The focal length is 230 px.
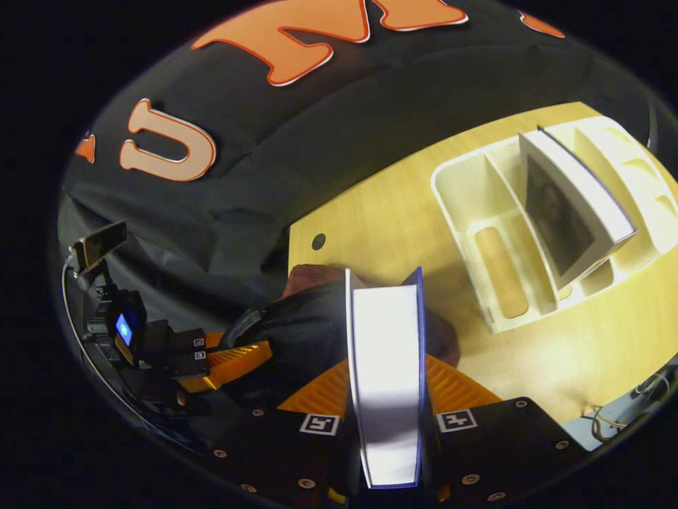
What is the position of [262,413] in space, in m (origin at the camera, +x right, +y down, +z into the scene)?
(-0.035, 0.070, 0.066)

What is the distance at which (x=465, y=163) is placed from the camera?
239 millimetres

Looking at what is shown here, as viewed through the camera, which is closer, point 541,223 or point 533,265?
point 541,223

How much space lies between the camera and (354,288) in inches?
4.78

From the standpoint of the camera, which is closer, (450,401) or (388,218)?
(450,401)

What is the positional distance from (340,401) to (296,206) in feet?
2.156

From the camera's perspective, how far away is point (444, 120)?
382 mm

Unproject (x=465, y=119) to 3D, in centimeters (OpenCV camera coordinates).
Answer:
(26.7, -35.7, 37.4)

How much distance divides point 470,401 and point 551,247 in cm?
26.1

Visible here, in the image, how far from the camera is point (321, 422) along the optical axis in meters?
0.062

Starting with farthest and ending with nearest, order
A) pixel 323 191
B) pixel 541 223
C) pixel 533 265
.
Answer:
pixel 323 191 → pixel 533 265 → pixel 541 223

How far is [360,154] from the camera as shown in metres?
0.489

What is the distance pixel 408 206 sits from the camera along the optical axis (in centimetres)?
49.4

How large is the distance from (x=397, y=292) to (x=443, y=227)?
1.204 ft

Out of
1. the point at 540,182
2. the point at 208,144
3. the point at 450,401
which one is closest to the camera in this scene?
the point at 450,401

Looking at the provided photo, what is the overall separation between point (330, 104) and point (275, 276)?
0.593 metres

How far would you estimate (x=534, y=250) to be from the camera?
0.914ft

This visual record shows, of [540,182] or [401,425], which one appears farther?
[540,182]

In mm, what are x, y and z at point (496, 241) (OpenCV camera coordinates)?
(275, -28, 331)

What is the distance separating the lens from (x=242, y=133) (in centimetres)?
36.4

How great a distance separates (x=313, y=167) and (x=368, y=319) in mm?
494

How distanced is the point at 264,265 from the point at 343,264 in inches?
12.01

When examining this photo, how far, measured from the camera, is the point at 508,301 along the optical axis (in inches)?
11.64
